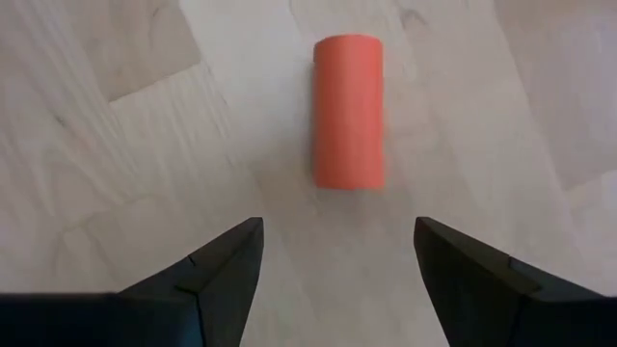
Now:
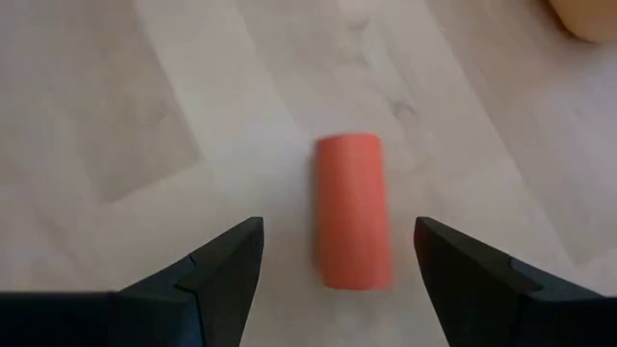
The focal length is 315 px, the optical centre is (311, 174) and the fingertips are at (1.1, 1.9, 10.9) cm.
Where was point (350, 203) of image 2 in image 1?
[345, 108]
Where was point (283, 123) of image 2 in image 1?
[283, 27]
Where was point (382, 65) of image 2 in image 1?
out of view
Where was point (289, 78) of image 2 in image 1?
out of view
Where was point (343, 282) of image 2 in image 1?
[335, 183]
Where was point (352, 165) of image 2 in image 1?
[349, 69]
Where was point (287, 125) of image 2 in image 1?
[287, 29]
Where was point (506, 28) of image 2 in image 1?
out of view
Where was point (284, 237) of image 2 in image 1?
[282, 145]
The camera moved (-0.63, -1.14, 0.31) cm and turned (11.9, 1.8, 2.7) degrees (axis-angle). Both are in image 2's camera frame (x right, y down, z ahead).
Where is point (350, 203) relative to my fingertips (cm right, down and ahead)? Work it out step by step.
Same point in image 1: (345, 108)
Lens distortion: small
Corrected for the turn = (345, 108) rotated by (-11.9, -1.8, -2.7) degrees = (333, 173)
Parallax in y = 173 − 203 = -30 px
Pixels from centre = 173 − 174 = -1 px
Depth = (focal length × move down − pixels from centre × move ahead) / parallax = (315 × (-1.14) − (-1) × 0.31) / (-30) = (-359.1 − (-0.31)) / (-30) = -358.79 / (-30) = 12.0 cm
Right of the camera = (x − centre x) × depth / focal length = (350 − 311) × 12.0 / 315 = 1.5 cm
Down from the camera = (y − centre y) × depth / focal length = (203 − 174) × 12.0 / 315 = 1.1 cm
Offset = (right, down, depth) − fingertips = (1.5, 1.1, 12.0) − (1.1, 1.9, 10.9) = (0.4, -0.8, 1.1) cm
If I closed now, would that point be between the fingertips? maybe
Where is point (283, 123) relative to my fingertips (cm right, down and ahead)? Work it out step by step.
Same point in image 1: (283, 27)
Lens distortion: small
Corrected for the turn = (283, 27) rotated by (-11.9, -1.8, -2.7) degrees = (270, 102)
Parallax in y = 102 − 123 = -21 px
Pixels from centre = 102 − 174 = -72 px
Depth = (focal length × move down − pixels from centre × move ahead) / parallax = (315 × (-1.14) − (-72) × 0.31) / (-21) = (-359.1 − (-22.32)) / (-21) = -336.78 / (-21) = 16.0 cm
Right of the camera = (x − centre x) × depth / focal length = (283 − 311) × 16.0 / 315 = -1.4 cm
Down from the camera = (y − centre y) × depth / focal length = (123 − 174) × 16.0 / 315 = -2.6 cm
Offset = (right, down, depth) − fingertips = (-1.4, -2.6, 16.0) − (1.1, 1.9, 10.9) = (-2.5, -4.5, 5.1) cm
If I closed now, would that point be between the fingertips? no
